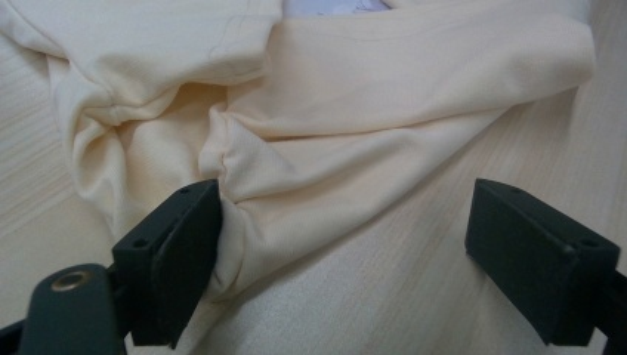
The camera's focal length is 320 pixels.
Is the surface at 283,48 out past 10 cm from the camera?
Yes.

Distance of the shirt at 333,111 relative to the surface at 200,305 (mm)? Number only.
79

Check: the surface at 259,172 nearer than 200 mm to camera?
Yes.

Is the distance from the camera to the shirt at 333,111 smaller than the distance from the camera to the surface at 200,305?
No.

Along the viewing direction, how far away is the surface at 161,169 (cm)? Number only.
9.4

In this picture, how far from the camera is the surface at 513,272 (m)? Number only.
0.073

